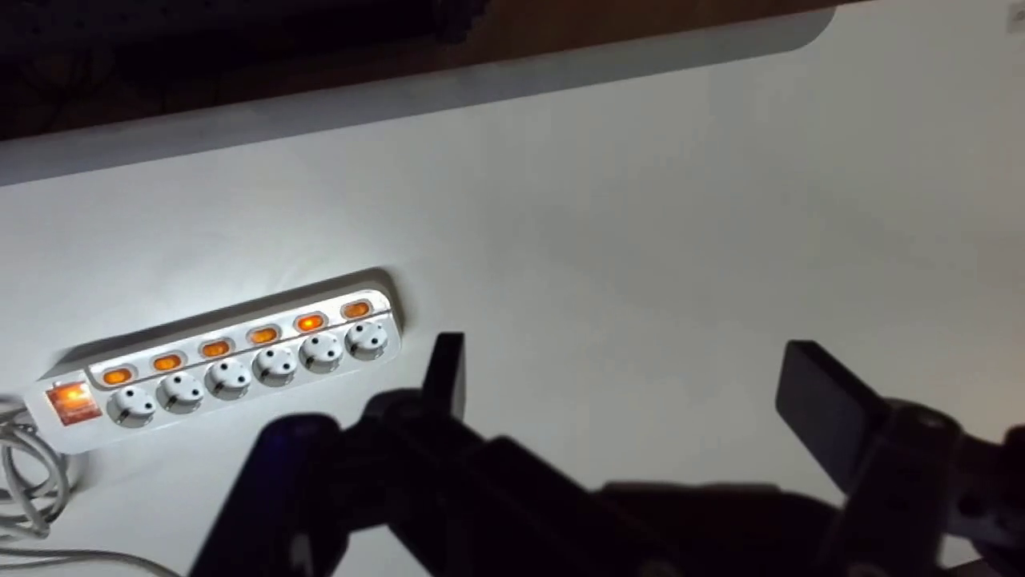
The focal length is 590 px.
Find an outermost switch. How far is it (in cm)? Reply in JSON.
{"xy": [356, 308], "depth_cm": 53.1}
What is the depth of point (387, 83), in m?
0.520
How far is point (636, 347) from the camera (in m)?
0.643
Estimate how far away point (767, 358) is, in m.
0.683
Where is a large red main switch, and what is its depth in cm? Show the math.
Pixel: (74, 400)
Opposite edges: (63, 383), (83, 421)
Span in pixels = sqrt((83 - 63)^2 + (421 - 383)^2) = 43 px
Physical span: about 3.6 cm
Depth = focal length * physical span / span in pixels = 590 * 3.6 / 43 = 49.4 cm
